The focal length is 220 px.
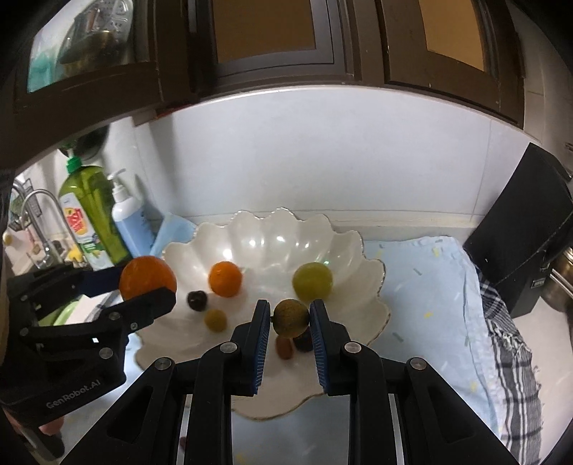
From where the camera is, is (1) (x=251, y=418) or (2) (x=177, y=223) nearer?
(1) (x=251, y=418)

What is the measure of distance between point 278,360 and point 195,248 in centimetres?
19.7

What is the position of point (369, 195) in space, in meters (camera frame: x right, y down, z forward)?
(0.122, -0.077, 0.315)

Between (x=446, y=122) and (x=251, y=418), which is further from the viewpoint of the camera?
(x=446, y=122)

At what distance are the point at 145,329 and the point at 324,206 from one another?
0.298 meters

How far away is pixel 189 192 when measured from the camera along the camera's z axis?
339 millimetres

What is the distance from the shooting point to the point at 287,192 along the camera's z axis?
0.328 m

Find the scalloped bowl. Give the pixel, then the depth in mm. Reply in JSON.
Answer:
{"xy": [358, 250], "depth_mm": 253}

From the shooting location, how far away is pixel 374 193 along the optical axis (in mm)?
312

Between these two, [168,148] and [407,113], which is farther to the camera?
[168,148]

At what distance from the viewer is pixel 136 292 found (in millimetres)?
116

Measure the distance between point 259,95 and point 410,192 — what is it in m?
0.263

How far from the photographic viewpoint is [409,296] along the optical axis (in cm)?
25.1

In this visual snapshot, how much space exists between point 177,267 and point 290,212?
18.4 cm

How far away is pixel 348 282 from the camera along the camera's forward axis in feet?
0.809

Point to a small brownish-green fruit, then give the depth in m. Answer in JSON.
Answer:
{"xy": [291, 318], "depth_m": 0.117}

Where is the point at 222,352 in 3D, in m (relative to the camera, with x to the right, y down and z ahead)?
(-0.025, 0.039, 0.071)

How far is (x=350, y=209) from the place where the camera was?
333 mm

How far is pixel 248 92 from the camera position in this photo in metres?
0.244
